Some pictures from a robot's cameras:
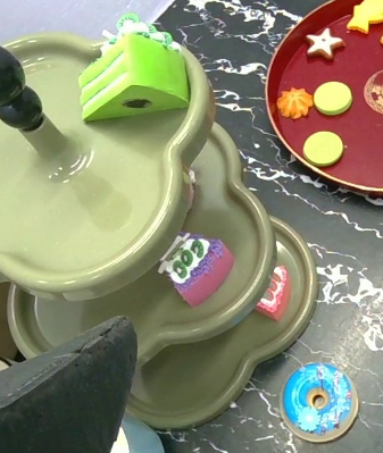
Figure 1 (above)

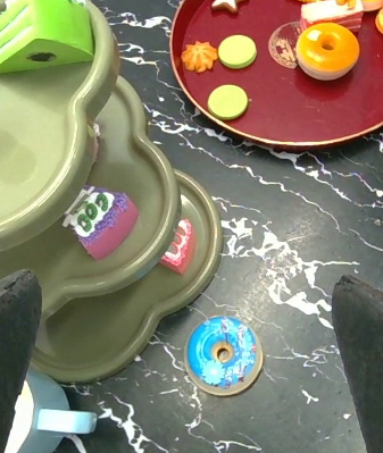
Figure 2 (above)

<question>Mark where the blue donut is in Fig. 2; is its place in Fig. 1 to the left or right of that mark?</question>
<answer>Right</answer>
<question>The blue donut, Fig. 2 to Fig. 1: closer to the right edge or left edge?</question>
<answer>Right edge</answer>
